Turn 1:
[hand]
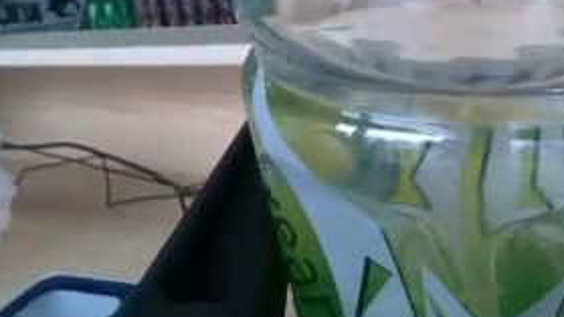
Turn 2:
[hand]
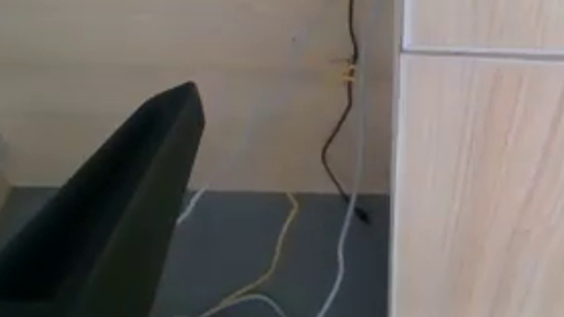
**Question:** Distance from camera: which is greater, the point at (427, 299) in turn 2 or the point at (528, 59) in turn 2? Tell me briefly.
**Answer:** The farther one is the point at (427, 299) in turn 2.

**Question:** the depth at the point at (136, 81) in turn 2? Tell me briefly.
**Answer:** Approximately 111.3 centimetres.

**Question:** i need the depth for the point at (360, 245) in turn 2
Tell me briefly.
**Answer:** It's roughly 118.4 centimetres from the lens.

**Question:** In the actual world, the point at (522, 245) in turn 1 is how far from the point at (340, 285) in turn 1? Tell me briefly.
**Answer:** 2.5 centimetres or so.

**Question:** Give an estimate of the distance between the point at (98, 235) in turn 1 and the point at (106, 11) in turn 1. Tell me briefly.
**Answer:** About 181.7 centimetres apart.

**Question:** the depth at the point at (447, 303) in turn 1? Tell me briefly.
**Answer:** 8.4 centimetres, roughly.

